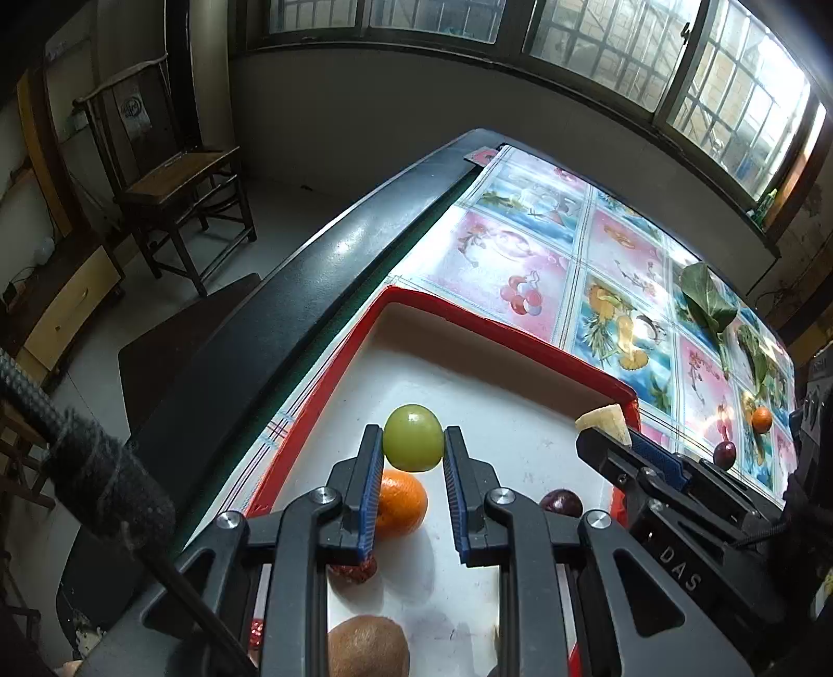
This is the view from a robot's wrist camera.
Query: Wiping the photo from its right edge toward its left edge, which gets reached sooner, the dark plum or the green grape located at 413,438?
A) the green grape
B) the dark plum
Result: B
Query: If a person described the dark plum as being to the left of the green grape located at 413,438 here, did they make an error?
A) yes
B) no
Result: A
